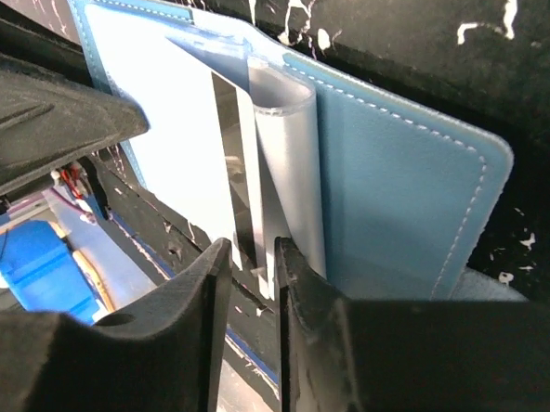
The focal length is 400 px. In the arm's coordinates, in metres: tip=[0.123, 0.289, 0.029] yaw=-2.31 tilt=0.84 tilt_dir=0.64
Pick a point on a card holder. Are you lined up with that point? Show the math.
Card holder: at (414, 170)
Going straight down, the gripper lands at: (250, 245)
Gap right in the picture ≈ 0.047 m
Gap up in the picture ≈ 0.057 m
Picture right, in the arm's axes = (cos(yaw), sin(yaw)) = (cos(-2.31), sin(-2.31)) = (-0.674, -0.739)
Picture up, in the arm's axes = (-sin(yaw), cos(yaw)) = (0.739, -0.674)
Move = gap right × picture right + gap up × picture up = 0.047 × (-0.674, -0.739) + 0.057 × (0.739, -0.674) = (0.010, -0.073) m
New position = tip + move = (0.123, 0.289) + (0.010, -0.073) = (0.133, 0.216) m
Distance to move = √(0.010² + (-0.073)²) = 0.074 m
Lined up (within 0.02 m)? 0.074 ≥ 0.02, so no
